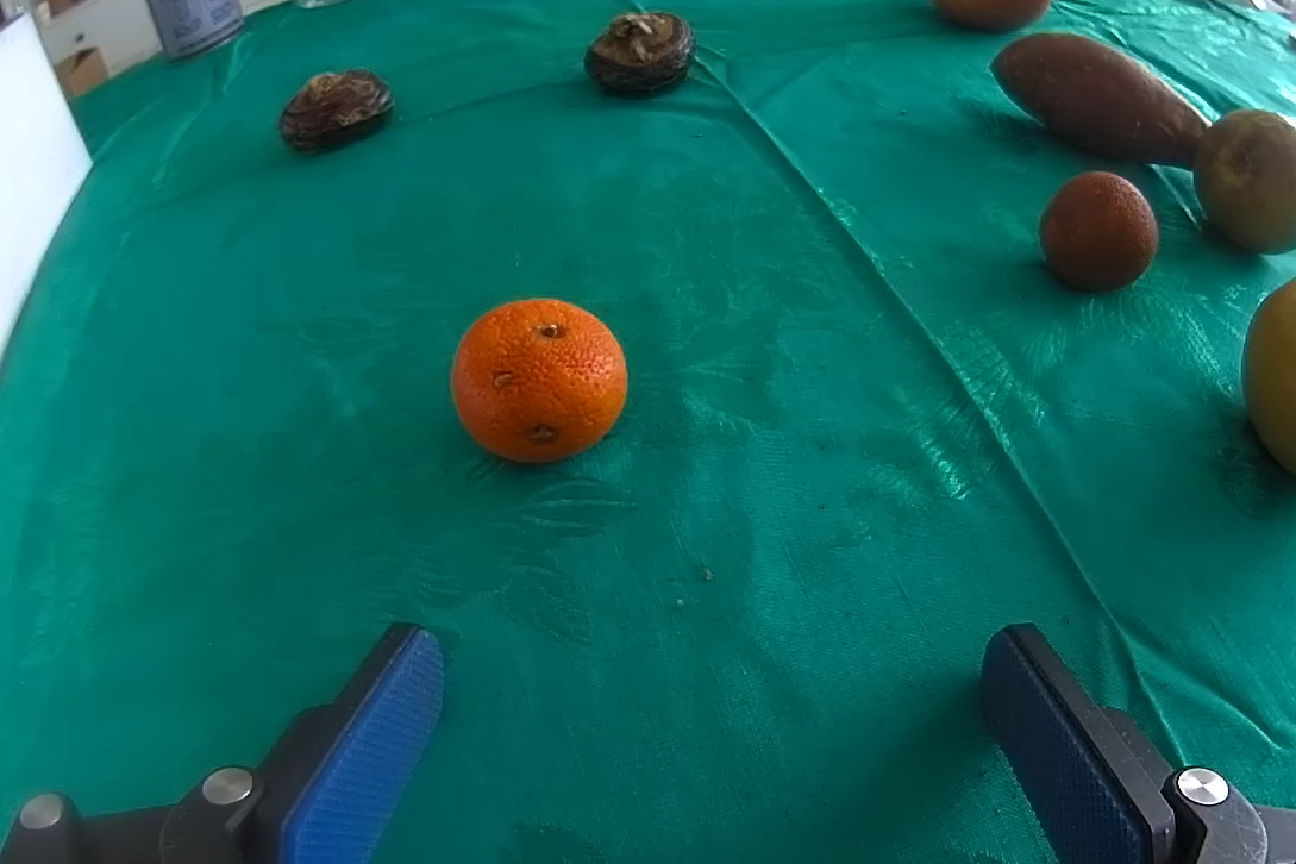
For the orange at (538,377), is its width over 0.6 in?
[A] No
[B] Yes
Answer: B
Which is nearer to us in this shot, the brown sweet potato or the orange at (538,377)?
[A] the brown sweet potato
[B] the orange
Answer: B
